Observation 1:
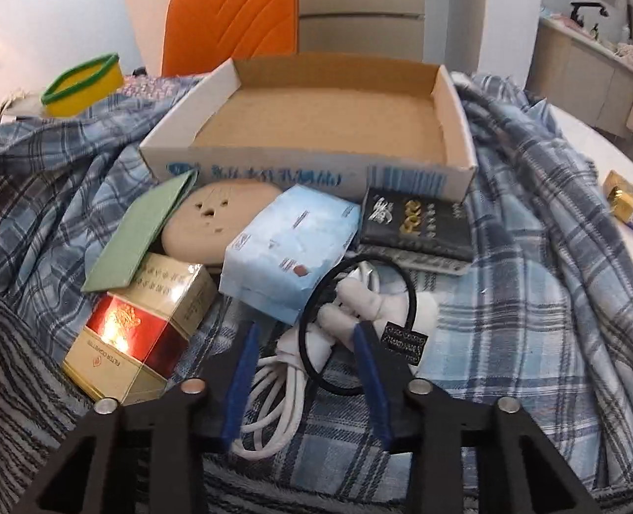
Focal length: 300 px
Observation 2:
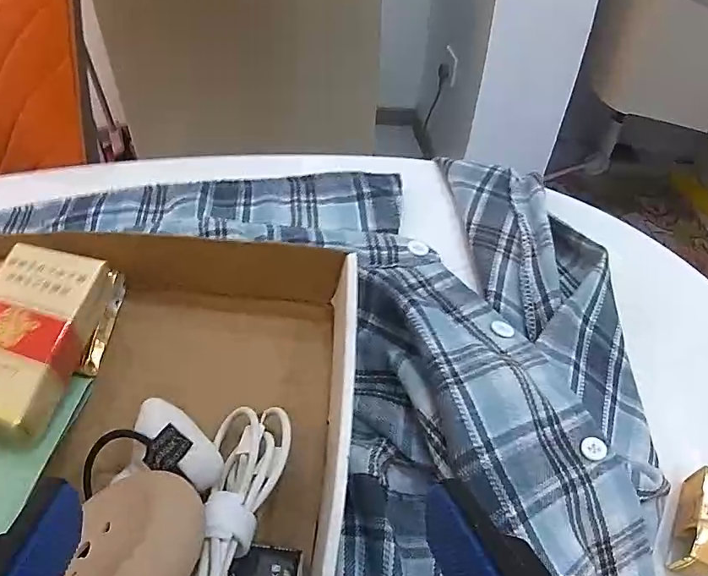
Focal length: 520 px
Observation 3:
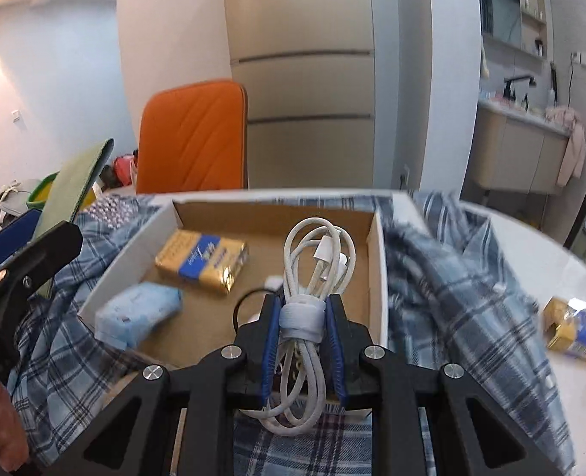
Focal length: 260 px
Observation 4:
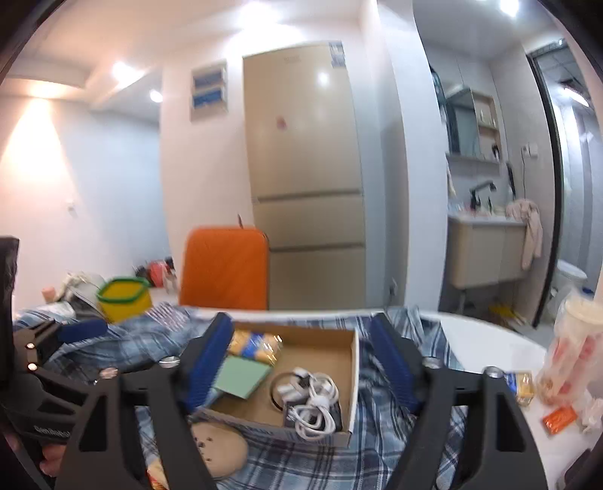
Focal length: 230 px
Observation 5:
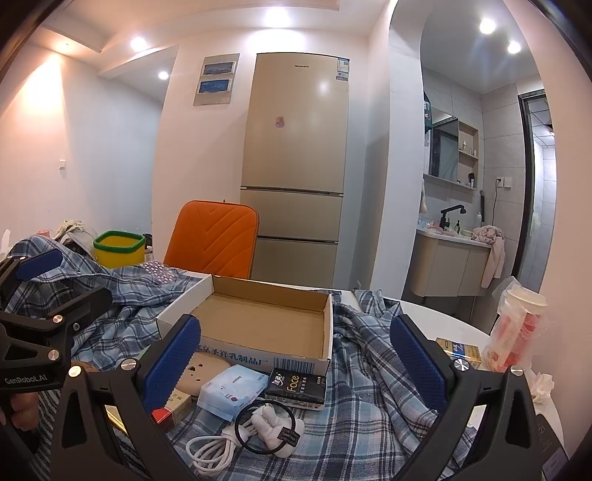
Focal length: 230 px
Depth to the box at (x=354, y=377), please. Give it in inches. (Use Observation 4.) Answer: 9.7 in
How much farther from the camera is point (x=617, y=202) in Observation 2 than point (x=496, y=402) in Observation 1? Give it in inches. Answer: 59.0 in
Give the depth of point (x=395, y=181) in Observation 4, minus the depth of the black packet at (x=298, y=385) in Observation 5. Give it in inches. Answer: 40.5 in
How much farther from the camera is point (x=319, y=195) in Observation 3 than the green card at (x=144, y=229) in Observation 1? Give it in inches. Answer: 8.4 in
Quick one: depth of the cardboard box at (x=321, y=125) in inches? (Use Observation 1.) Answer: 10.1 in
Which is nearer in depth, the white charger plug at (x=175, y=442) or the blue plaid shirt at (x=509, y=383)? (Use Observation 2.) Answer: the white charger plug
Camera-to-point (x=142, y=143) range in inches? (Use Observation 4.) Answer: 95.8 in
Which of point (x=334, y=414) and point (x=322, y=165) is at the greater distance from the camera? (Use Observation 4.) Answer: point (x=322, y=165)
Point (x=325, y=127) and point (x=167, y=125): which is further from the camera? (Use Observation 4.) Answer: point (x=167, y=125)
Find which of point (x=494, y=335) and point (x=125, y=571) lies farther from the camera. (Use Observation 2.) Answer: point (x=494, y=335)
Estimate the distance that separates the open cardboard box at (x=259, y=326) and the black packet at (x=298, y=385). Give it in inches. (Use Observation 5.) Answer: 6.2 in
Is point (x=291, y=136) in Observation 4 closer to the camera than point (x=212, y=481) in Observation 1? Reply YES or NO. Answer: NO
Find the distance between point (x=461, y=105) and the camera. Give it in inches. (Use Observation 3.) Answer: 32.7 in
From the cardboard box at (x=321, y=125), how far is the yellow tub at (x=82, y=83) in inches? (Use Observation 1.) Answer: 14.2 in
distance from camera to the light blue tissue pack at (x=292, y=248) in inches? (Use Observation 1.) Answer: 5.3 in
